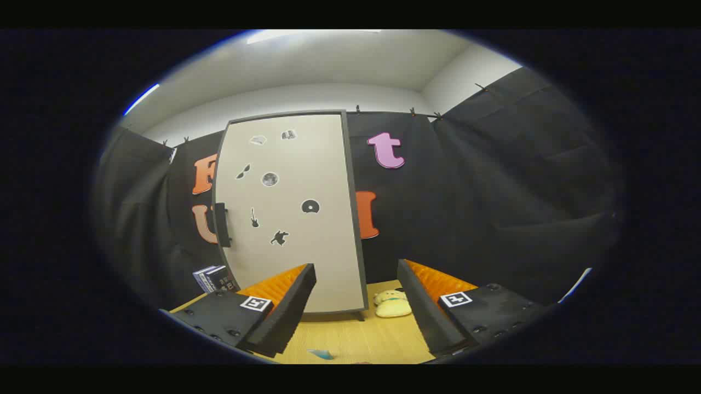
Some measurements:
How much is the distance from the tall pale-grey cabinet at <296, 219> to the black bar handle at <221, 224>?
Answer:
approximately 22.4 cm
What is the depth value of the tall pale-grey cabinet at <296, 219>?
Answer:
approximately 45.4 cm
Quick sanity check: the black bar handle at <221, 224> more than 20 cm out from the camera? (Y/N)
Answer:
Y
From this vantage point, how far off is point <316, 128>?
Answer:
approximately 51.2 cm
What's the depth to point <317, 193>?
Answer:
approximately 47.3 cm
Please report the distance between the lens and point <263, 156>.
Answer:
approximately 47.3 cm
